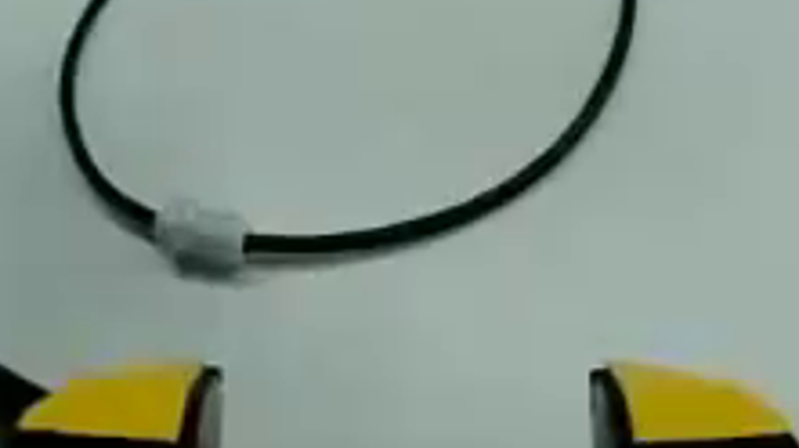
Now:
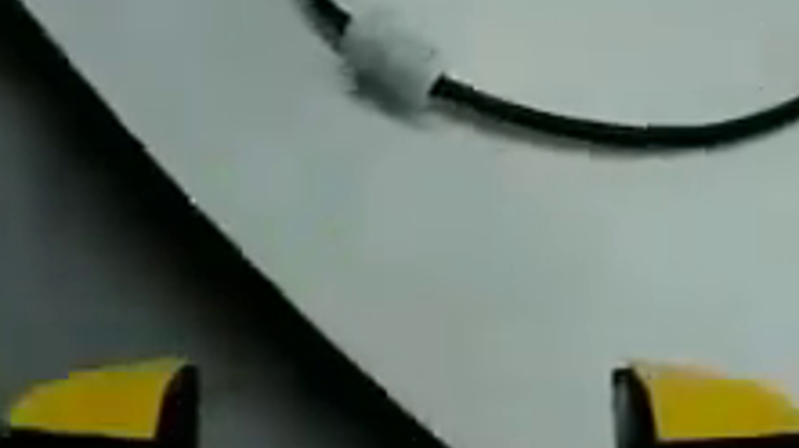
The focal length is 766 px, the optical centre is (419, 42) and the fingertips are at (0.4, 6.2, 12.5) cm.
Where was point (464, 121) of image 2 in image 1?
[278, 265]
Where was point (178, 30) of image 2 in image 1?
[13, 265]
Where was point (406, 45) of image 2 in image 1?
[212, 219]
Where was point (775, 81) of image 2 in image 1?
[527, 139]
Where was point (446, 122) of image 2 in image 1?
[263, 271]
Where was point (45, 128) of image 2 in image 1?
out of view
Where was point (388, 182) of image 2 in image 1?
[230, 336]
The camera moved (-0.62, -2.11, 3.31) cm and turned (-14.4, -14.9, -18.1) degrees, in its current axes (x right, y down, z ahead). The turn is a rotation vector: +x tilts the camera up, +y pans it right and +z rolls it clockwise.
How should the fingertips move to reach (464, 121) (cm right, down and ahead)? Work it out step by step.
In image 1: (278, 265)
Lens distortion: too large to triangulate
Depth ≈ 23.5 cm
Right of the camera = (x − centre x) × depth / focal length = (464 − 419) × 23.5 / 766 = 1.4 cm
Down from the camera = (y − centre y) × depth / focal length = (121 − 42) × 23.5 / 766 = 2.4 cm
From the fingertips = (right, down, depth) − fingertips = (1.4, 2.4, 23.5) − (0.4, 6.2, 12.5) = (1.0, -3.8, 11.0) cm
Would the fingertips close on that exact spot? no
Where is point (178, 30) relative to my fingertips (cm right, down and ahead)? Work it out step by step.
In image 1: (13, 265)
Lens distortion: too large to triangulate
Depth ≈ 26.9 cm
Right of the camera ≈ -8.7 cm
Down from the camera ≈ -0.4 cm
From the fingertips = (right, down, depth) − fingertips = (-8.7, -0.4, 26.9) − (0.4, 6.2, 12.5) = (-9.1, -6.6, 14.4) cm
Would the fingertips close on that exact spot? no
